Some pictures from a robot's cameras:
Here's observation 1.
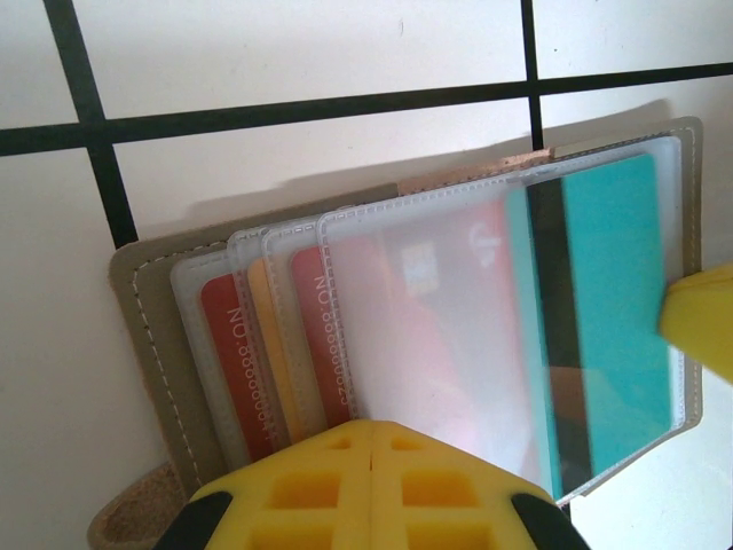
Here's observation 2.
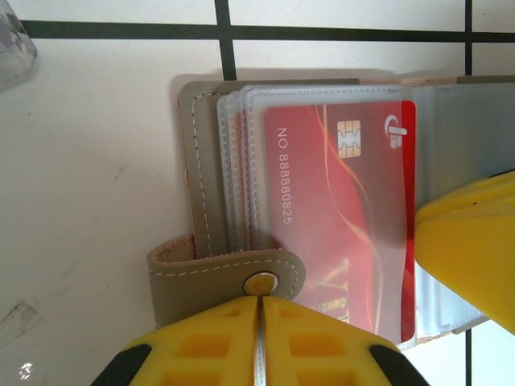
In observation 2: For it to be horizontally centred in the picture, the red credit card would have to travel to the left.
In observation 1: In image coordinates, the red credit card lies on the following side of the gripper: left.
